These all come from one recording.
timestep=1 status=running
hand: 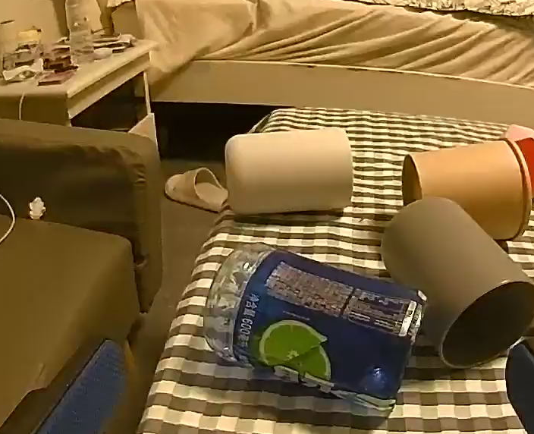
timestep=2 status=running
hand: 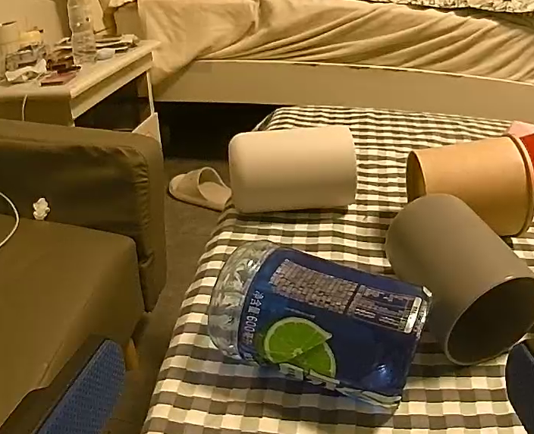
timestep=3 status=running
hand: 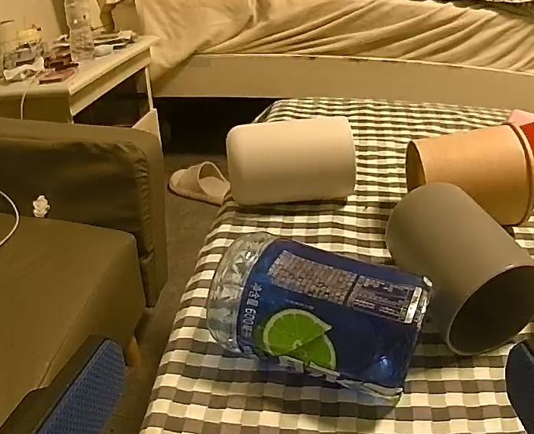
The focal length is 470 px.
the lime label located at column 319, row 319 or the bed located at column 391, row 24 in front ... The lime label.
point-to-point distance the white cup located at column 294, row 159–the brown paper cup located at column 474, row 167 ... 13.9 centimeters.
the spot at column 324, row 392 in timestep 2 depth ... 24.6 centimeters.
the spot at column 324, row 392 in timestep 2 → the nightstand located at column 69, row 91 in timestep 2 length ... 87.5 centimeters.
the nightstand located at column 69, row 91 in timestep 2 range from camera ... 90.3 centimeters.
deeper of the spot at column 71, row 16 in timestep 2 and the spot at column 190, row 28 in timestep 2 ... The spot at column 190, row 28 in timestep 2.
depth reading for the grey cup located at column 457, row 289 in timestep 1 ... 23.4 centimeters.
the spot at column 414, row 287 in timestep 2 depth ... 22.6 centimeters.
